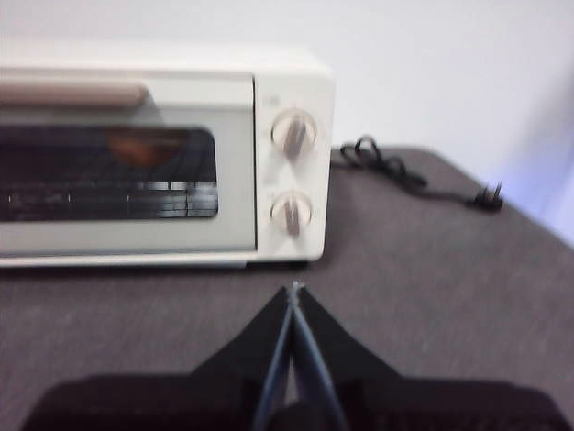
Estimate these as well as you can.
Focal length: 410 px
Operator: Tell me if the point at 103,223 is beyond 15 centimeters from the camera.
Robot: Yes.
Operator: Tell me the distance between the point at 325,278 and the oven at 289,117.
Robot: My estimate is 16.9 centimeters.
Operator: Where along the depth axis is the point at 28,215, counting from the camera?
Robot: Looks like 35.7 centimeters.
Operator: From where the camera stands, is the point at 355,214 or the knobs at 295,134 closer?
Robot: The closer one is the knobs at 295,134.
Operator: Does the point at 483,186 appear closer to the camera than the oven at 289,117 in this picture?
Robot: No.
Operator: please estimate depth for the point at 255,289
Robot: Close to 39.7 centimeters.
